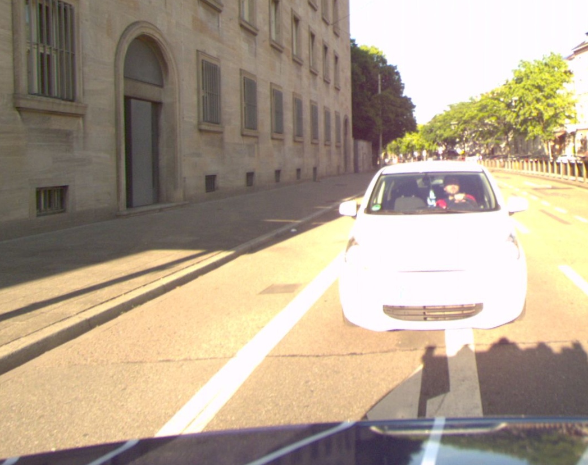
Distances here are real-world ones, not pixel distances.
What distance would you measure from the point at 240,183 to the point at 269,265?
1138 cm

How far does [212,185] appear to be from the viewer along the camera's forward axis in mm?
17927

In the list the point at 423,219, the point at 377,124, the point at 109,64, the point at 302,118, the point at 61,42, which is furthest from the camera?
the point at 377,124

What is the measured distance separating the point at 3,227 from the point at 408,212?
24.4 feet

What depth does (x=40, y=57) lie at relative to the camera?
11113 mm

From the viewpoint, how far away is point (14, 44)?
403 inches

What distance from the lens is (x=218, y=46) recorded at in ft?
58.3

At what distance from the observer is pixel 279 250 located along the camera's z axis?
10248 millimetres

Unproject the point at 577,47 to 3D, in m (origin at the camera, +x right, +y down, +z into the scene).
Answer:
(36.59, -23.93, 57.75)

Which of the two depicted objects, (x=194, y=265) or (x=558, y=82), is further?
(x=558, y=82)

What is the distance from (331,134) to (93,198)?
22321 millimetres

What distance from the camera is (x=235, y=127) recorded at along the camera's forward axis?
63.2 feet

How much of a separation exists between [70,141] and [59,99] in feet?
2.83

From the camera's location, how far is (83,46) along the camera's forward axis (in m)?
11.9

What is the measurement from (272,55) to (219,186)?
300 inches

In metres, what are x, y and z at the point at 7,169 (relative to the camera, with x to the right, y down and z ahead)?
(-4.62, -1.19, 10.41)

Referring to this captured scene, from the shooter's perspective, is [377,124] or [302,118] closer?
[302,118]

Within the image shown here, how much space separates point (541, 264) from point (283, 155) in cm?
1838

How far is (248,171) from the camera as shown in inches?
807

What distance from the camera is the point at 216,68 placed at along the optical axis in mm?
17617

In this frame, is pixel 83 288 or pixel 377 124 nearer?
pixel 83 288

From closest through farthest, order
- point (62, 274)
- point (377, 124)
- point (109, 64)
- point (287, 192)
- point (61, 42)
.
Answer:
point (62, 274) → point (61, 42) → point (109, 64) → point (287, 192) → point (377, 124)

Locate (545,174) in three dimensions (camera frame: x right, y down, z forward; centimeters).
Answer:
(1479, -322, 2757)
